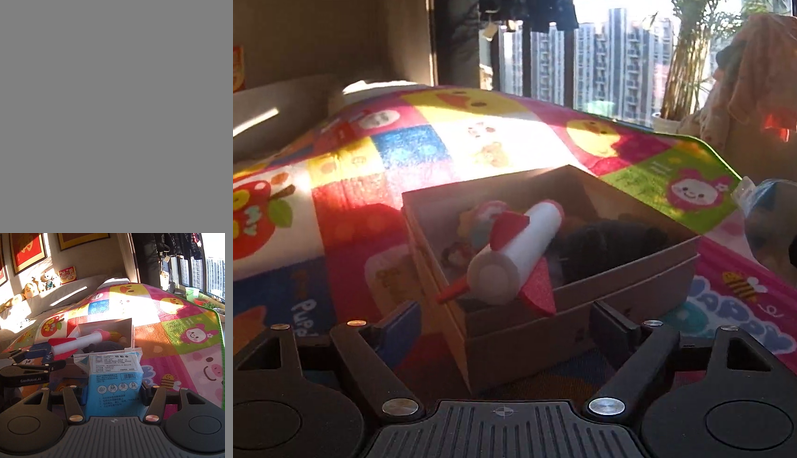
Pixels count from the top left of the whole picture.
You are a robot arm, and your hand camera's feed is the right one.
From this vantage point, how far off is the spot at pixel (743, 165)? Give it in centimeters. Leave out the unit. -> 88.5
Estimate the true distance between the spot at pixel (711, 173) and the open cardboard box at (633, 281). Give it in centimeters. Leave out the unit. -> 37.6
Estimate, in the real 3D scene, the distance from the spot at pixel (706, 25) to the spot at pixel (609, 45). Give it in centimeters. Leave out the unit. -> 115.3
Range to the open cardboard box at (633, 281)? Give it in centimeters. Leave out the unit. -> 22.9
Is the spot at pixel (711, 173) in front of the spot at pixel (315, 53), as seen from the camera? True or false? -> True
What depth does the camera see the spot at pixel (518, 187) at? Give it in centimeters. Leave out the unit. -> 37.0
